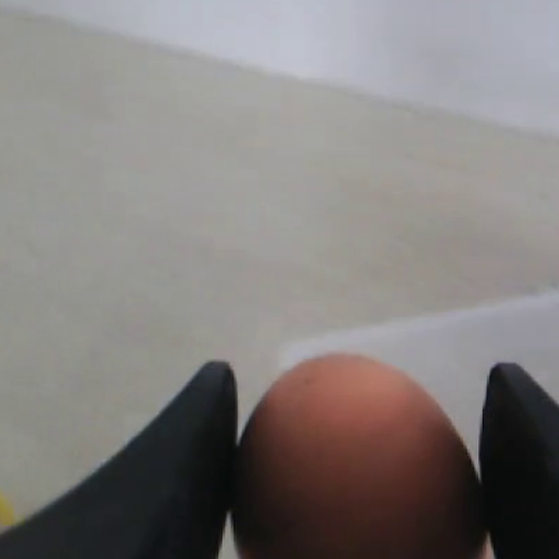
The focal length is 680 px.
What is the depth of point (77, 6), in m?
0.68
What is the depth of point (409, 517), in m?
0.09
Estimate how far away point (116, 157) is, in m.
0.58
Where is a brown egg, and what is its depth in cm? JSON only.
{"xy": [359, 491], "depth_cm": 9.3}
